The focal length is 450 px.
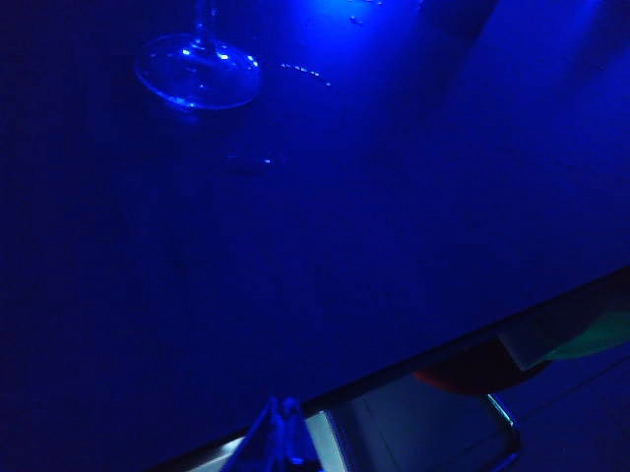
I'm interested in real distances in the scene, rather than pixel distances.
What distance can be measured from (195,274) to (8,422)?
0.08 meters

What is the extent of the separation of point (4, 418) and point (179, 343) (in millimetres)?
61

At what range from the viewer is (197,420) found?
0.544 ft

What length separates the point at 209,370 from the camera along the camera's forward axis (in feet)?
0.58

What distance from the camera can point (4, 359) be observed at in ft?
0.53

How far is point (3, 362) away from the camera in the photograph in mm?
160

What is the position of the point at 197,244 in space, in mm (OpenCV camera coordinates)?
(-59, 3, 210)

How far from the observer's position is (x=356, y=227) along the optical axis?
0.24 m

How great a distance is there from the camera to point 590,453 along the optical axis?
3.030 ft

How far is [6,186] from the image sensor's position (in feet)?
0.67

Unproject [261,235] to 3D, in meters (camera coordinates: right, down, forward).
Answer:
(-0.031, -0.001, 0.223)

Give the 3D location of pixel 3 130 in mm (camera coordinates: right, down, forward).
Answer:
(-160, -54, 224)

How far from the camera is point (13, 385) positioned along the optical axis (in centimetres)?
15.7

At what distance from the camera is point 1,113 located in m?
0.23

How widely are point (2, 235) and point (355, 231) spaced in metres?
0.16
